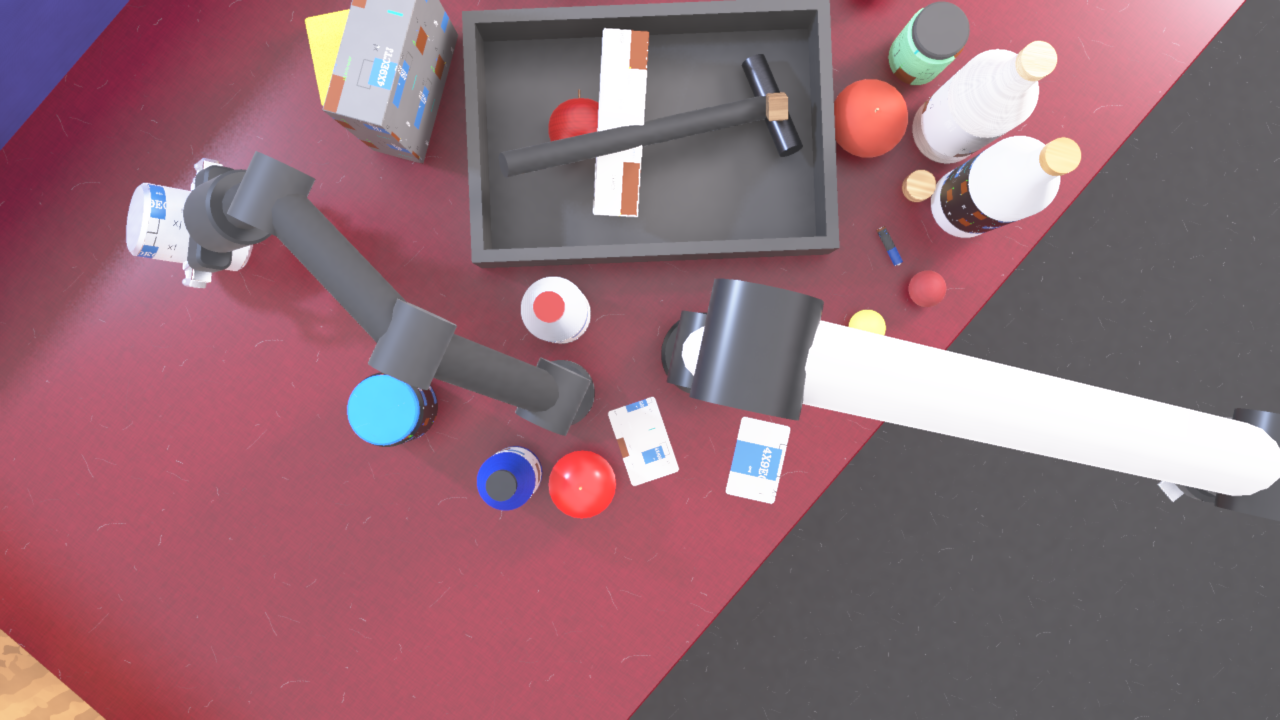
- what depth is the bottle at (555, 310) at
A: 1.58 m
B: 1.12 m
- B
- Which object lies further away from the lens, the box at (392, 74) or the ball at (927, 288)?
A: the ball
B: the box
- A
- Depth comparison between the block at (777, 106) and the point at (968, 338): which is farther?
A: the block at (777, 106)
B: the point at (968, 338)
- B
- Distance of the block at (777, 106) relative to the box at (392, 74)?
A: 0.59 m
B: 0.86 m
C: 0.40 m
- C
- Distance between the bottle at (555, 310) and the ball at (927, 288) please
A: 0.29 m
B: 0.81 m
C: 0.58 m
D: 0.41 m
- D
